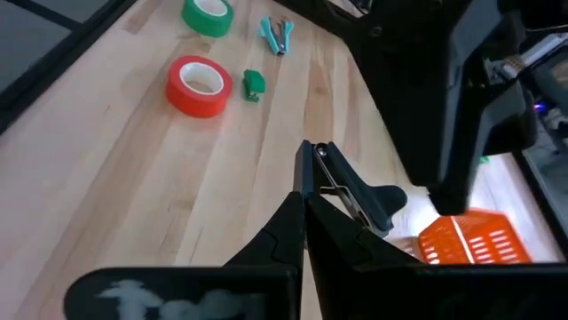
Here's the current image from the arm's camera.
the red tape roll width (real) (centimetres): 5.7
the red tape roll depth from viewpoint (centimetres): 27.2
